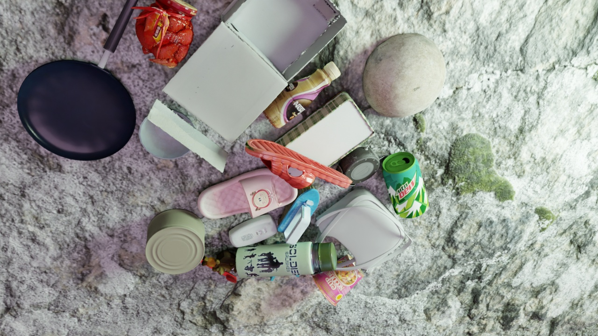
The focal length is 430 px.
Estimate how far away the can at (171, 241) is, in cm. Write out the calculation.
Edge pixels: (175, 208), (175, 274)
True size across the line of sight ≈ 14.5 cm
Apparent size = 274 - 208 = 66 px
Depth = focal length × true size / apparent size = 430 × 14.5 / 66 = 94.5 cm
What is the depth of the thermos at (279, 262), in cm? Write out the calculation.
Edge pixels: (235, 262), (336, 256)
True size across the line of sight ≈ 23.9 cm
Apparent size = √((336 - 235)² + (262 - 256)²) = 101 px
Depth = focal length × true size / apparent size = 430 × 23.9 / 101 = 101.8 cm
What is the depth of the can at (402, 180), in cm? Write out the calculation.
Edge pixels: (395, 152), (415, 217)
True size across the line of sight ≈ 15.7 cm
Apparent size = √((415 - 395)² + (217 - 152)²) = 68 px
Depth = focal length × true size / apparent size = 430 × 15.7 / 68 = 99.3 cm
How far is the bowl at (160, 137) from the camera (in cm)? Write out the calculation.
Edge pixels: (140, 125), (192, 125)
True size across the line of sight ≈ 10.3 cm
Apparent size = 192 - 140 = 52 px
Depth = focal length × true size / apparent size = 430 × 10.3 / 52 = 85.2 cm
